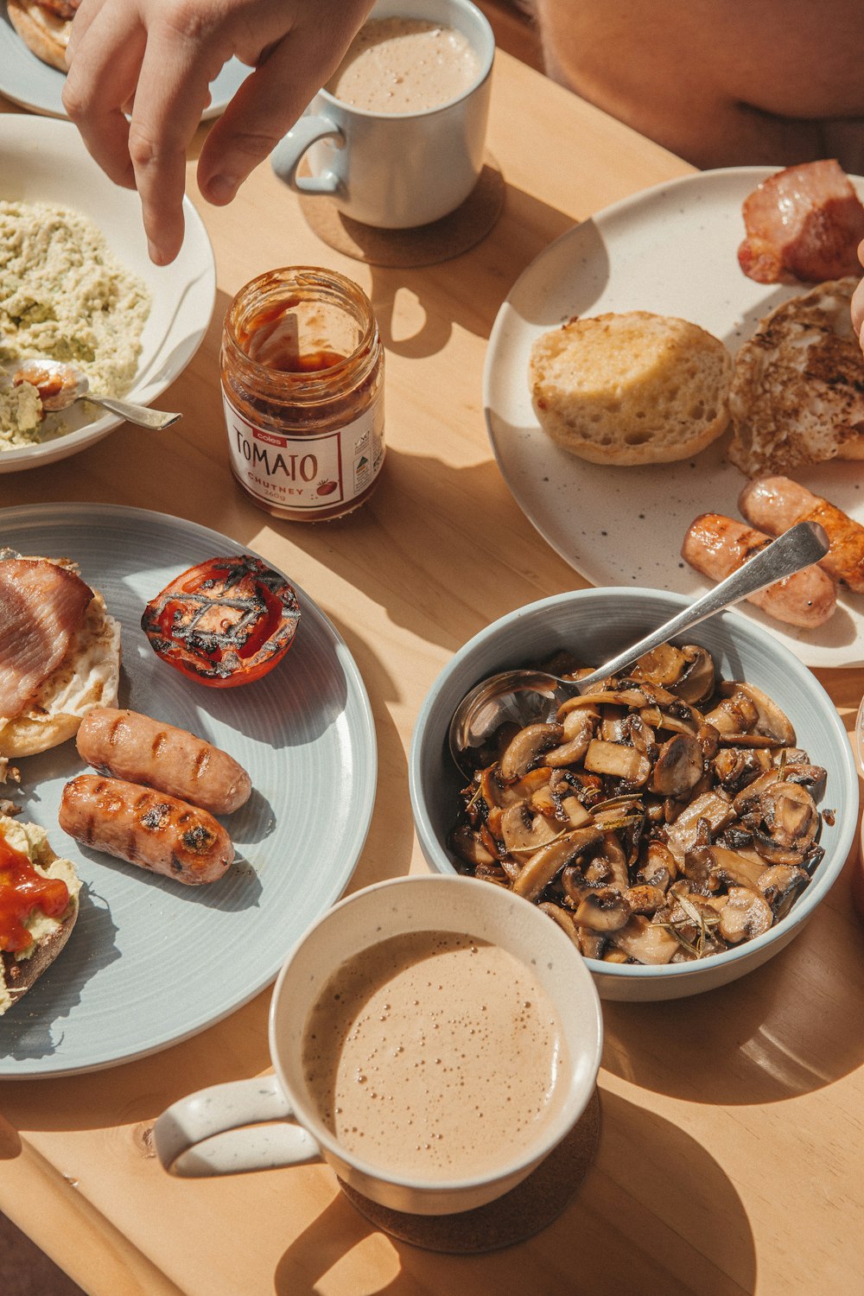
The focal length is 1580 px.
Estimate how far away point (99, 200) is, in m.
0.645
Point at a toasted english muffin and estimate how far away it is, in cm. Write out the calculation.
Location: (630, 386)
Opposite edges: (529, 378), (726, 391)
Span in pixels = sqrt((726 - 529)**2 + (391 - 378)**2) = 197 px
Actual span ~ 7.8 cm
Depth = focal length * actual span / span in pixels = 1580 * 7.8 / 197 = 62.6 cm
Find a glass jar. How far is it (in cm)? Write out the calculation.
Location: (303, 393)
Opposite edges: (295, 266), (311, 520)
Span in pixels = sqrt((311 - 295)**2 + (520 - 266)**2) = 255 px
Actual span ~ 9.2 cm
Depth = focal length * actual span / span in pixels = 1580 * 9.2 / 255 = 57.0 cm
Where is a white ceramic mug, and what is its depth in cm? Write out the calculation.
Location: (295, 994)
Opposite edges: (170, 1169), (570, 943)
Span in pixels = sqrt((570 - 170)**2 + (1169 - 943)**2) = 459 px
Actual span ~ 12.5 cm
Depth = focal length * actual span / span in pixels = 1580 * 12.5 / 459 = 43.0 cm
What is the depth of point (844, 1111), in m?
0.496
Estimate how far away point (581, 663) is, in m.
0.554
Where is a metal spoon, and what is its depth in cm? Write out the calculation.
Location: (552, 689)
Opposite edges: (448, 740), (827, 538)
Span in pixels = sqrt((827 - 448)**2 + (740 - 538)**2) = 429 px
Actual span ~ 14.3 cm
Depth = focal length * actual span / span in pixels = 1580 * 14.3 / 429 = 52.7 cm
